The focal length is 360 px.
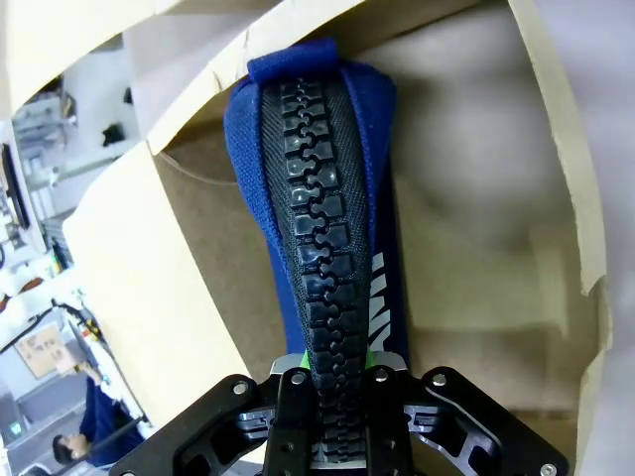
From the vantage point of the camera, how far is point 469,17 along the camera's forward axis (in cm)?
13.4

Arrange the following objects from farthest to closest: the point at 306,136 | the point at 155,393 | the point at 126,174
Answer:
1. the point at 155,393
2. the point at 126,174
3. the point at 306,136

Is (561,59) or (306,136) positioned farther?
(561,59)

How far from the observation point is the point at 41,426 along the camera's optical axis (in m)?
3.384

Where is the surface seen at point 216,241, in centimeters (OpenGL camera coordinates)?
(-5.7, 0.2, -20.2)

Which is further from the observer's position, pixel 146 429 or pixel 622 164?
pixel 146 429

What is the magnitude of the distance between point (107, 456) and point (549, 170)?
237.6cm

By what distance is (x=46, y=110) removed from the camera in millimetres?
2525

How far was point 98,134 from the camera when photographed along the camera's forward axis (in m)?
2.297

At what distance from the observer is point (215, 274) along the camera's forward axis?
0.656 ft

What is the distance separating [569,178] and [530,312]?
79 mm

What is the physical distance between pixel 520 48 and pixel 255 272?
0.190m

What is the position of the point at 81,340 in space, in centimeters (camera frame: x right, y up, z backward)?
(-143.4, -58.4, -183.2)

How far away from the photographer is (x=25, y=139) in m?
2.475

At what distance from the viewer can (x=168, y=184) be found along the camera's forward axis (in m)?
0.181

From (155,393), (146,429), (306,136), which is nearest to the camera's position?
(306,136)

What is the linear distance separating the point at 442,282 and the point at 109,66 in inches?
102.08

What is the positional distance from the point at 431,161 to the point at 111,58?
100.34 inches

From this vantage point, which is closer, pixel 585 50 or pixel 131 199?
pixel 585 50

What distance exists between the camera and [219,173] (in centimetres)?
20.2

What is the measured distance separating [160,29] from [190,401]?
1.032 ft

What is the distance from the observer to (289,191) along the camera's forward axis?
0.090 m

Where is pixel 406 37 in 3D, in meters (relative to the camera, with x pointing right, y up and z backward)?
(0.044, 0.103, -0.156)
